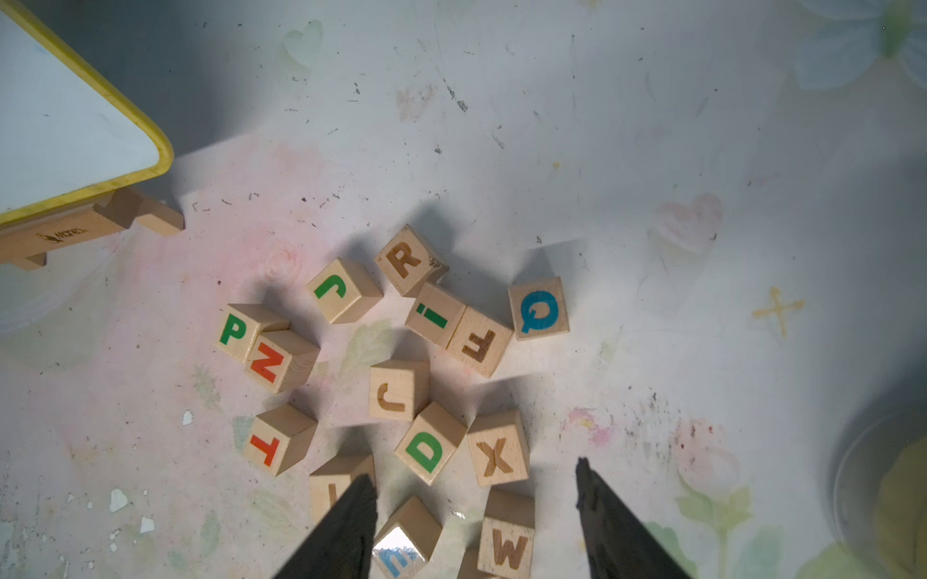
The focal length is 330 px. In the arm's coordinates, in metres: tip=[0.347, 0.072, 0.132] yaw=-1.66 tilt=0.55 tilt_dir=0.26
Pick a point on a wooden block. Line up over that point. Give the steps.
Wooden block: at (278, 441)
Where the gripper would land: (505, 389)
Offset right in the picture ≈ -0.145 m
Offset up in the picture ≈ -0.033 m
Picture right, in the arm's axes = (cos(yaw), sin(yaw)) = (cos(-1.66), sin(-1.66)) = (-0.089, -0.996)
Picture up, in the arm's axes = (-sin(yaw), cos(yaw)) = (0.996, -0.089)
Move = offset right · picture right + offset up · picture up = -0.145 · (-0.089, -0.996) + (-0.033) · (0.996, -0.089) = (-0.020, 0.147) m
New position = tip + move = (0.347, 0.072) + (-0.020, 0.147) = (0.327, 0.219) m
Length of the move = √((-0.020)² + 0.147²) = 0.148 m
Lined up before moving (within 0.02 m)? 0.148 ≥ 0.02, so no
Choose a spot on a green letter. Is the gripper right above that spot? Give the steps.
Green letter: at (423, 437)
Where the gripper would land: (505, 389)
Offset right in the picture ≈ -0.045 m
Offset up in the picture ≈ -0.022 m
Picture right, in the arm's axes = (cos(yaw), sin(yaw)) = (cos(-1.66), sin(-1.66)) = (-0.089, -0.996)
Picture up, in the arm's axes = (-sin(yaw), cos(yaw)) = (0.996, -0.089)
Move = offset right · picture right + offset up · picture up = -0.045 · (-0.089, -0.996) + (-0.022) · (0.996, -0.089) = (-0.018, 0.047) m
New position = tip + move = (0.347, 0.072) + (-0.018, 0.047) = (0.329, 0.119) m
Length of the move = √((-0.018)² + 0.047²) = 0.050 m
Lined up (within 0.02 m)? 0.050 ≥ 0.02, so no
